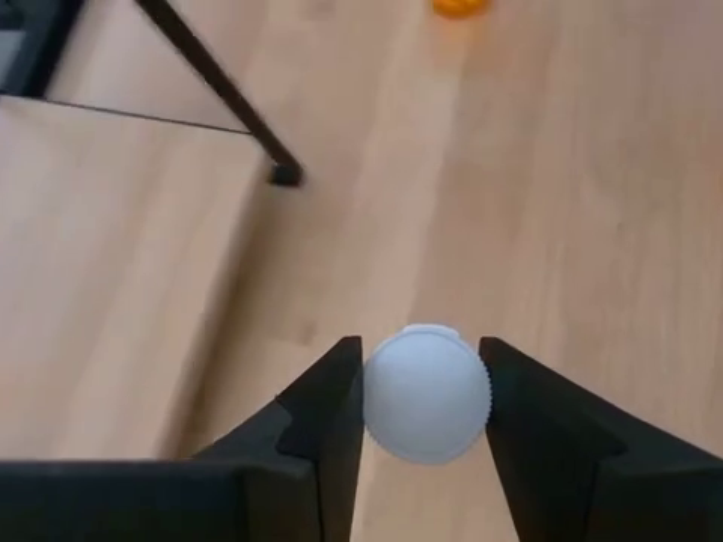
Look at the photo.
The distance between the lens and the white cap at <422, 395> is 9.2 cm.
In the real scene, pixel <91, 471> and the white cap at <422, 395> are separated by 6.5 cm, point to point.
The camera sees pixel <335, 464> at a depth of 6.7 cm.
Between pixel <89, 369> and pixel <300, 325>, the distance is 10.3 cm.
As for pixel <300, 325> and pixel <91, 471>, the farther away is pixel <300, 325>.
